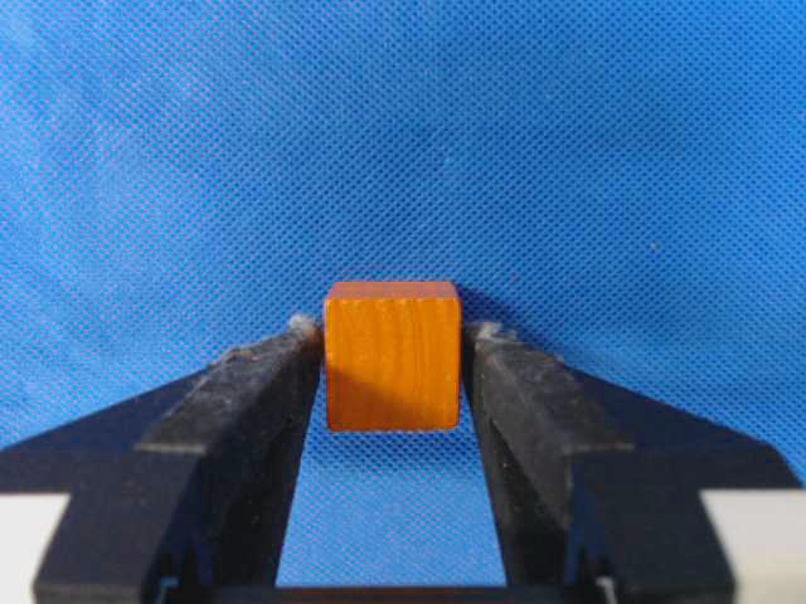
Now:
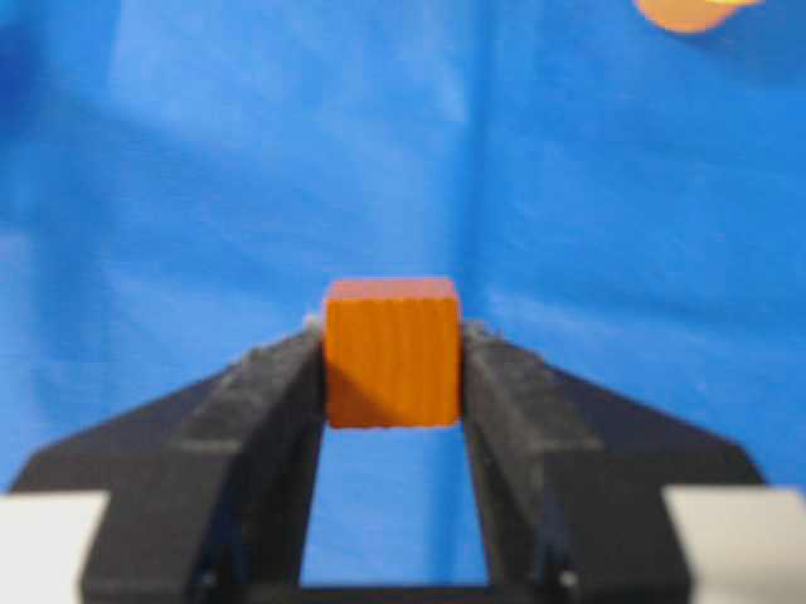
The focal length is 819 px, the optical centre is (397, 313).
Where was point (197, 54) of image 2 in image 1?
out of view
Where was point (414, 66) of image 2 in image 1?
out of view
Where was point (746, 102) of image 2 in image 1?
out of view
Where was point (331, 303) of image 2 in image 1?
moved
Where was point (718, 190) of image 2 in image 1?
[491, 172]
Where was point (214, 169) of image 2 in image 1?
out of view
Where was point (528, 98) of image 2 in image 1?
[33, 24]
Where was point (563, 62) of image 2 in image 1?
out of view
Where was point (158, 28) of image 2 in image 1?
out of view
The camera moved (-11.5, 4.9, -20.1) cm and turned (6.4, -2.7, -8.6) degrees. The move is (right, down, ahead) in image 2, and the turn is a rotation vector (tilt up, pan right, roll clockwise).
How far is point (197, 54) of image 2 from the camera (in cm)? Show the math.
Same point in image 1: out of view, so can't triangulate
Estimated depth ≈ 37.7 cm
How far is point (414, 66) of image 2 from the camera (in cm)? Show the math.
Same point in image 1: out of view, so can't triangulate
Estimated depth ≈ 37.3 cm
